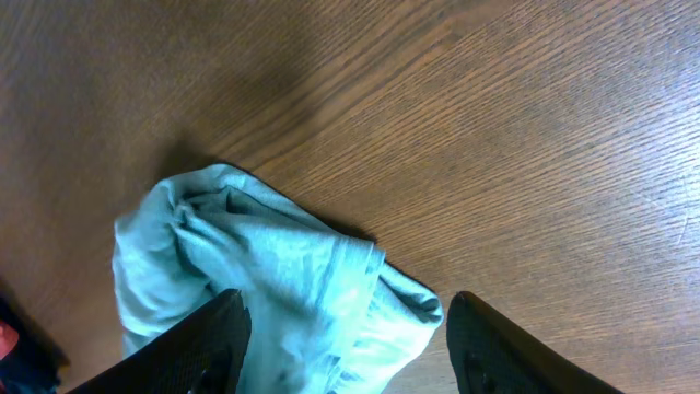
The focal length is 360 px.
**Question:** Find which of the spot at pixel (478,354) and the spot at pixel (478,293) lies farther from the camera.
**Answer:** spot at pixel (478,293)

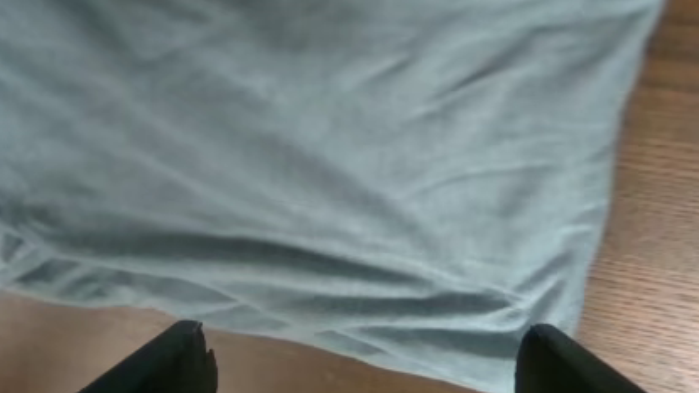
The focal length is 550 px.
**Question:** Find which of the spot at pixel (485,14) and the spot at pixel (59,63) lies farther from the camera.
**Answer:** spot at pixel (59,63)

